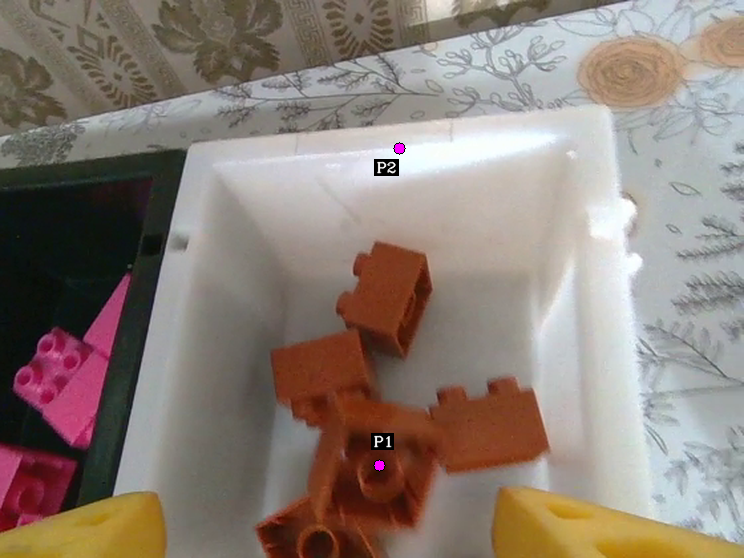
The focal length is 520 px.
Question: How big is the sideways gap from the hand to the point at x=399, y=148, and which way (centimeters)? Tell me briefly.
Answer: Roughly 2.0 cm to the right for the point at x=399, y=148.

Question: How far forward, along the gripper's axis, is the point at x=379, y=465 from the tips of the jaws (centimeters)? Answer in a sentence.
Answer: That'd be 5.0 cm.

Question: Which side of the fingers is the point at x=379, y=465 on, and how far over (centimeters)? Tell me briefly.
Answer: Looks like 1.6 cm to the right.

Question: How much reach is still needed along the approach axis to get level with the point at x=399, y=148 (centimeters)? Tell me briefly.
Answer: The point at x=399, y=148: 7.9 cm.

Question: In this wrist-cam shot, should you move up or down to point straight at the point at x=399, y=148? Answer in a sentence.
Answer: Head up to aim at the point at x=399, y=148.

